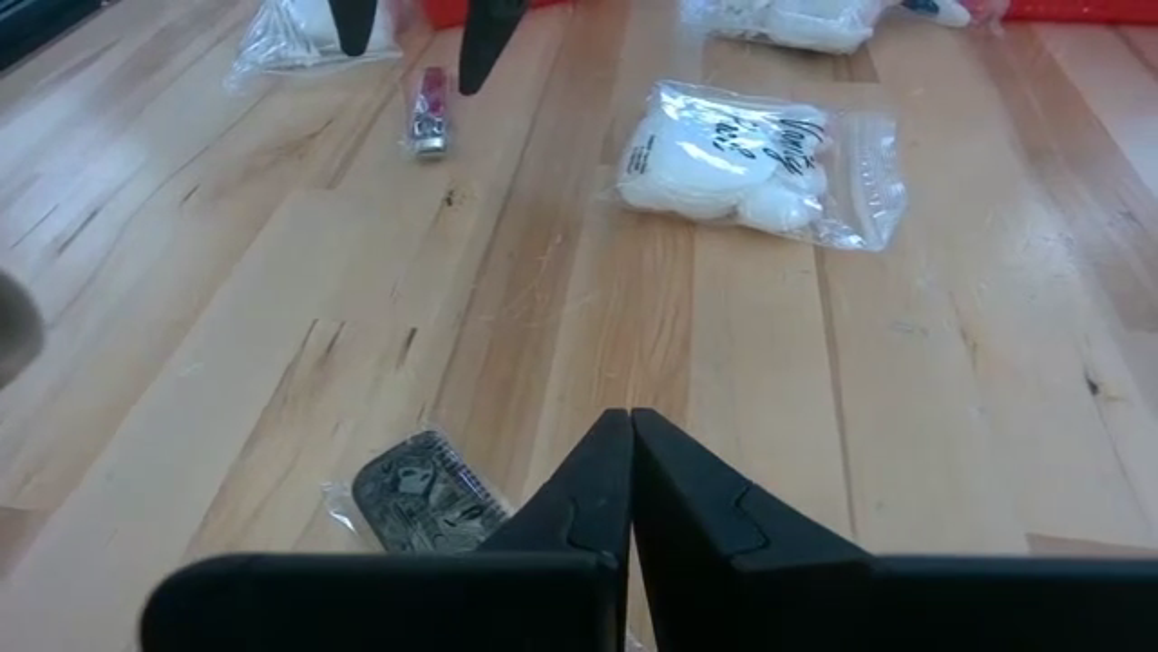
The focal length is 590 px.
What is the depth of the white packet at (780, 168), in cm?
23.8
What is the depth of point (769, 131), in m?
0.243
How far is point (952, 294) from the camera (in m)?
0.201
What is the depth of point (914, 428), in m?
0.169
